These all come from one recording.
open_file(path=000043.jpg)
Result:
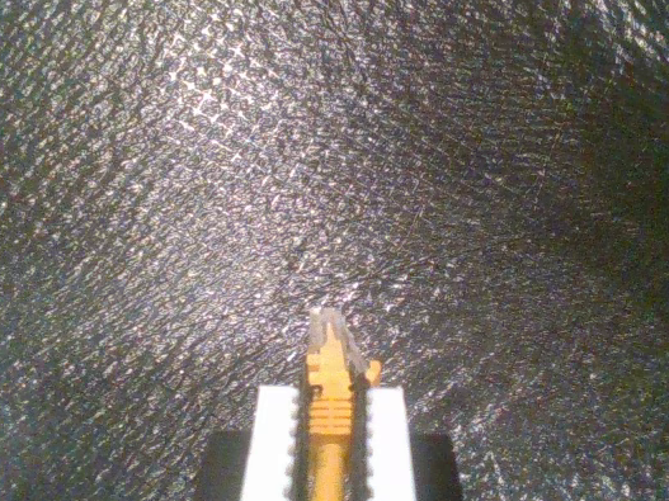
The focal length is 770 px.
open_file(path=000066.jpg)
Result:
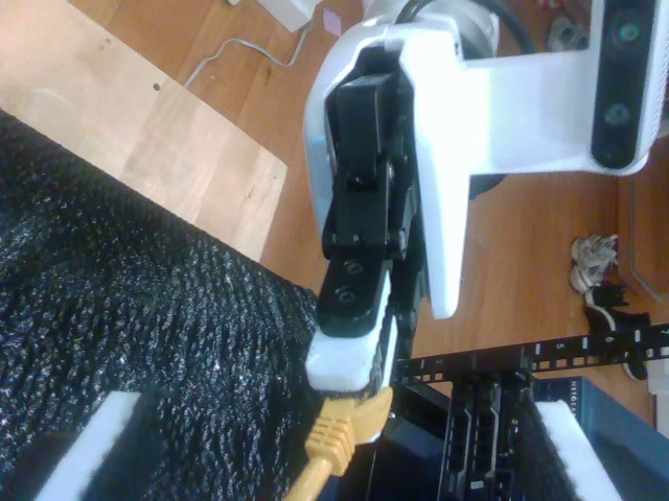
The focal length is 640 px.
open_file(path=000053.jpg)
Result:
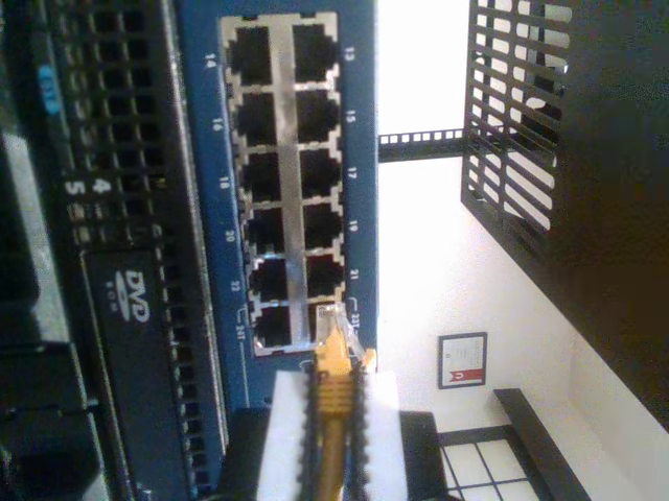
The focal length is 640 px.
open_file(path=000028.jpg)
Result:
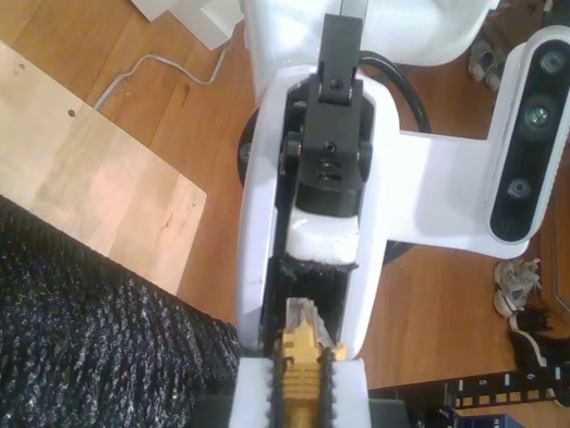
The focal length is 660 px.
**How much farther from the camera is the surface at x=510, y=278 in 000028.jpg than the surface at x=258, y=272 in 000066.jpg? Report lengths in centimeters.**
350.2 centimeters

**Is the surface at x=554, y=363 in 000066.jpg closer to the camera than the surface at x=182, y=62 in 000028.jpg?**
Yes

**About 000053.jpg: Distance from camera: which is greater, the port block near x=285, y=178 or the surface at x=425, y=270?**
The surface at x=425, y=270

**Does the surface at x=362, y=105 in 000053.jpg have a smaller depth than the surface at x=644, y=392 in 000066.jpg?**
Yes

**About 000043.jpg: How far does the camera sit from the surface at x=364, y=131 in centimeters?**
37.6 centimeters

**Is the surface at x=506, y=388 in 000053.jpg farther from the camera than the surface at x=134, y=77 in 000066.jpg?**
Yes

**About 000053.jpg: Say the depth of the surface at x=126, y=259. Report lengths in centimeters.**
14.6 centimeters

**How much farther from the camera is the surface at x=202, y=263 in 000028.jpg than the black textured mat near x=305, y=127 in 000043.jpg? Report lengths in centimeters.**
170.4 centimeters

